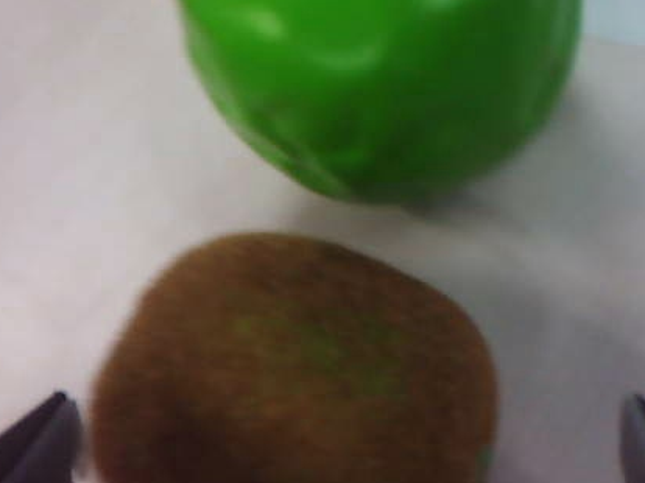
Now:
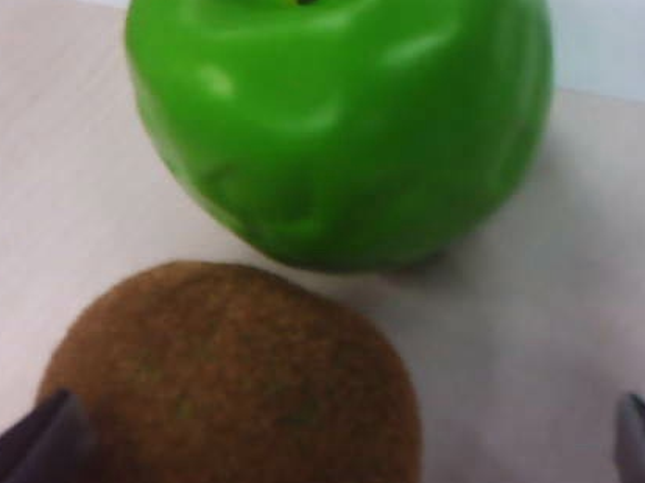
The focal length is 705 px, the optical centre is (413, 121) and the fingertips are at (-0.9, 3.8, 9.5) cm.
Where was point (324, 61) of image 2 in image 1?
[370, 2]
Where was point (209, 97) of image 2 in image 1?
[259, 37]
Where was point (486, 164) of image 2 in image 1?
[519, 100]
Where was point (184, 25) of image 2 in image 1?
out of view
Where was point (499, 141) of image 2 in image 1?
[531, 78]
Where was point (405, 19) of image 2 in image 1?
out of view
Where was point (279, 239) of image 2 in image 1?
[323, 170]
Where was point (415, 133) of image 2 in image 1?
[454, 68]
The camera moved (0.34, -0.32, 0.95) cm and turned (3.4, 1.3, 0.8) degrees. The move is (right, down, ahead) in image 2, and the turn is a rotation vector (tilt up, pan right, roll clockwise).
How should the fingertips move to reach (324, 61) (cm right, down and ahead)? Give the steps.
Match in image 1: (370, 2)
Lens distortion: small
Without the rotation = (370, 2) rotated by (-3.4, -1.3, -0.8) degrees = (353, 45)
Shift in x = 353 - 324 = 29 px
Pixels from centre = 353 - 413 = -60 px
Depth = (focal length * move right - pixels from centre * move ahead) / shift = (705 * 0.34 - (-60) * 0.95) / 29 = (239.7 - (-57)) / 29 = 296.7 / 29 = 10.2 cm
Right of the camera = (x - centre x) * depth / focal length = (324 - 413) * 10.2 / 705 = -1.3 cm
Down from the camera = (y - centre y) * depth / focal length = (61 - 121) * 10.2 / 705 = -0.9 cm
Offset = (right, down, depth) - fingertips = (-1.3, -0.9, 10.2) - (-0.9, 3.8, 9.5) = (-0.4, -4.7, 0.7) cm
Is that point where the fingertips would close? no
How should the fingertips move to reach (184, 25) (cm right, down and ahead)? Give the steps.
Match in image 1: out of view, so can't triangulate
Depth: about 11.3 cm
Right of the camera = (x - centre x) * depth / focal length = (184 - 413) * 11.3 / 705 = -3.7 cm
Down from the camera = (y - centre y) * depth / focal length = (25 - 121) * 11.3 / 705 = -1.5 cm
Offset = (right, down, depth) - fingertips = (-3.7, -1.5, 11.3) - (-0.9, 3.8, 9.5) = (-2.8, -5.3, 1.8) cm
Is that point where the fingertips would close? no
